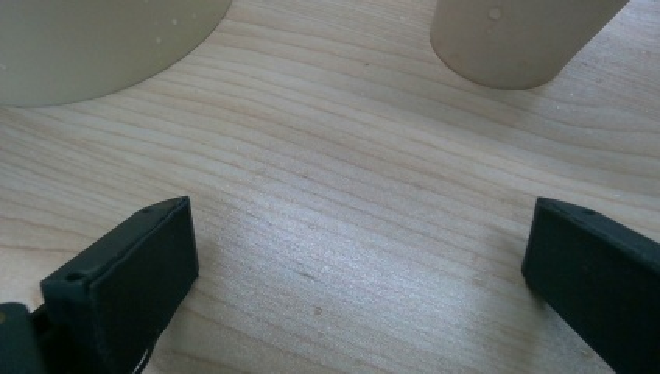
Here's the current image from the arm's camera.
> How much distance separates the camera from the tub at (100, 39)? Reply in plain English.
Looks like 11.0cm.
> What's the distance to point (308, 77) from the camera position? Reply in plain English.
It's 13.0cm away.
> Need depth of point (279, 282) from the camera. Reply in plain English.
About 9.7cm from the camera.
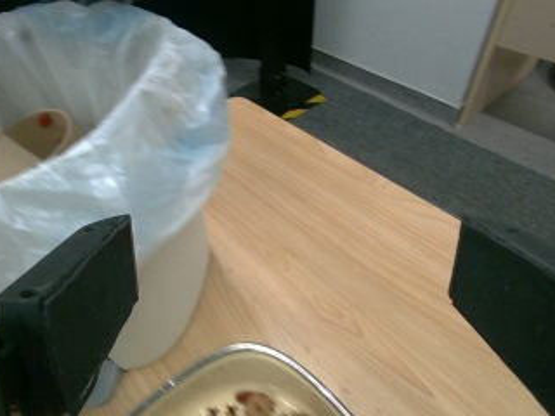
> How much distance separates the camera from the bin at (51, 130)? Reply in plain English.
Looks like 32.3cm.
> What's the distance to point (110, 299) from the camera position? Reply in plain English.
It's 7.9cm away.
> Need depth of point (111, 163) from the camera. Reply in plain English.
About 17.5cm from the camera.
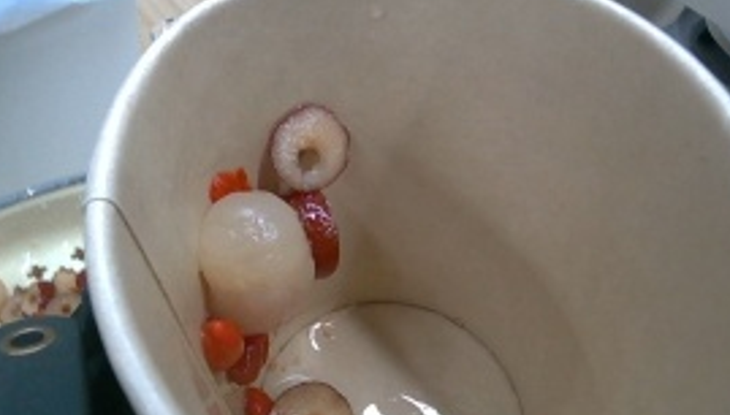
> How much distance separates the camera from the cup at (582, 131)? Reply in plain English.
Looks like 9.9cm.
> What's the distance to point (603, 131) from the camera position? Reply in plain English.
It's 9.5cm away.
> Need depth of point (639, 305) from the camera. Reply in plain English.
About 9.3cm from the camera.
